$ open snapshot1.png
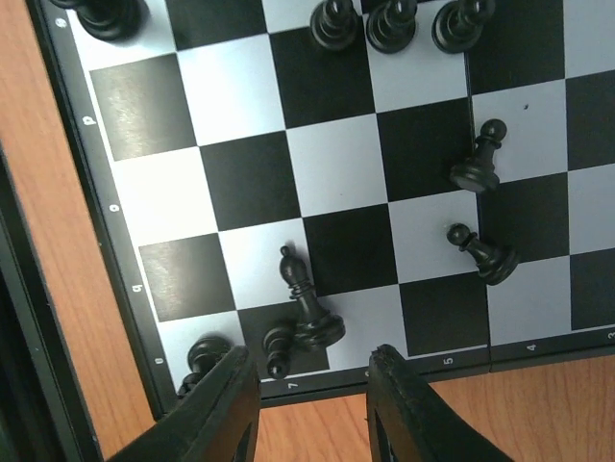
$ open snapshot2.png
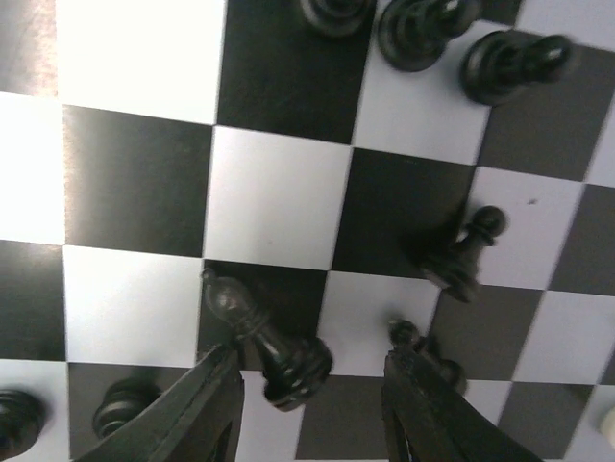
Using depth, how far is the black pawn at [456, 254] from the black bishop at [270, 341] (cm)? 4.9
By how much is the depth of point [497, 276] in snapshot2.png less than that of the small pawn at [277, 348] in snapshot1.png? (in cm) 3.5
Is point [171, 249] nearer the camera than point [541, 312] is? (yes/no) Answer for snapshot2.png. Yes.
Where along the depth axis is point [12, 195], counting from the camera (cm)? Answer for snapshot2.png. 8.1
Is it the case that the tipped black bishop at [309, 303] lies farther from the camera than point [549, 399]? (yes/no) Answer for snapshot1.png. No.
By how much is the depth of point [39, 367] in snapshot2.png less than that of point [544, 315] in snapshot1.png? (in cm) 5.1
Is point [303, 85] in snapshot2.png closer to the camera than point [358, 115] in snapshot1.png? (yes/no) Yes.
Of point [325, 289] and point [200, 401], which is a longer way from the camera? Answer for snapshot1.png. point [325, 289]
